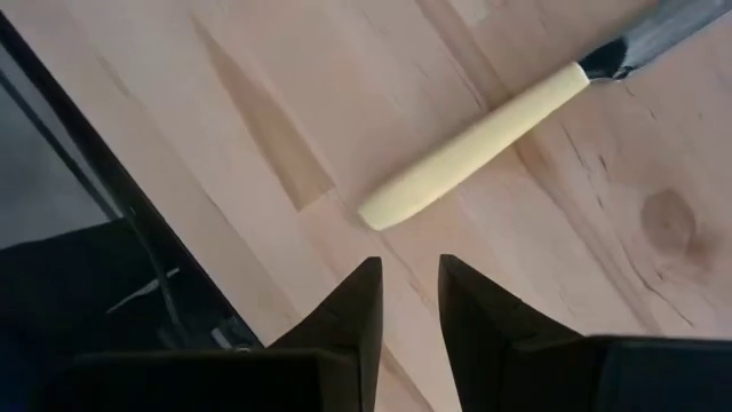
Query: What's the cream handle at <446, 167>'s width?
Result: 1.6 cm
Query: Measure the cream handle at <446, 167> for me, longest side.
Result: 11.4 cm
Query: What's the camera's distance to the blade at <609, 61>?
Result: 13.0 cm
